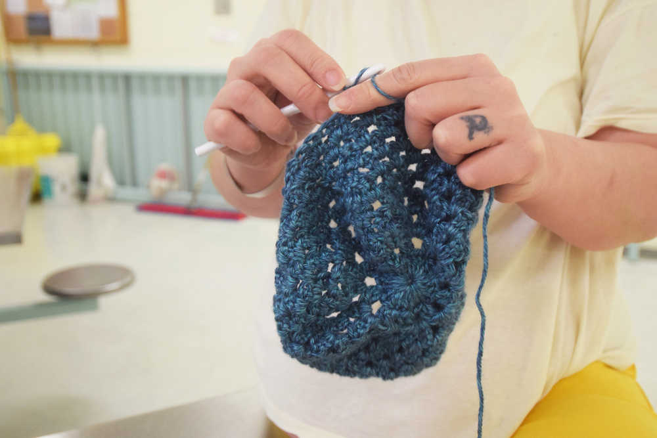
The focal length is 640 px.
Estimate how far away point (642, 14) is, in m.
0.488
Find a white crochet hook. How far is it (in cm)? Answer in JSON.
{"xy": [294, 107], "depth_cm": 50.5}
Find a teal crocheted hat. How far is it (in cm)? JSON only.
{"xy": [370, 249], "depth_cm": 46.8}
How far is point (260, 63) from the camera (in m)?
0.493
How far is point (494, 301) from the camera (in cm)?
52.6
